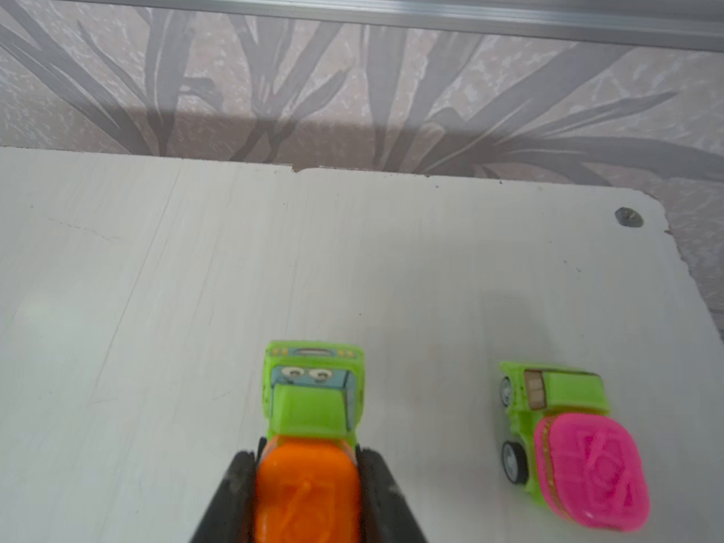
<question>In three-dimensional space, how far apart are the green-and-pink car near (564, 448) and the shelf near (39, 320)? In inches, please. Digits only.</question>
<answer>8.7</answer>
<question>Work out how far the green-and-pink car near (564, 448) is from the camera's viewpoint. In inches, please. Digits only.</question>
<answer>5.1</answer>
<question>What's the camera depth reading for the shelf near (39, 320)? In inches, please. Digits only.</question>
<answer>6.4</answer>
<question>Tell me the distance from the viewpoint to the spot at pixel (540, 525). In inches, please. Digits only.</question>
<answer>5.8</answer>
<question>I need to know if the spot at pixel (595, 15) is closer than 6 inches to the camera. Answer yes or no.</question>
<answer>No</answer>
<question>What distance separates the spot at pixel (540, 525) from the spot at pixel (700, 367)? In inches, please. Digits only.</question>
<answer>3.7</answer>
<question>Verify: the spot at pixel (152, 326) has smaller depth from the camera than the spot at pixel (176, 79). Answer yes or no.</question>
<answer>Yes</answer>
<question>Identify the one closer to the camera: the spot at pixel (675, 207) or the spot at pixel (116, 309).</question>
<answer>spot at pixel (116, 309)</answer>
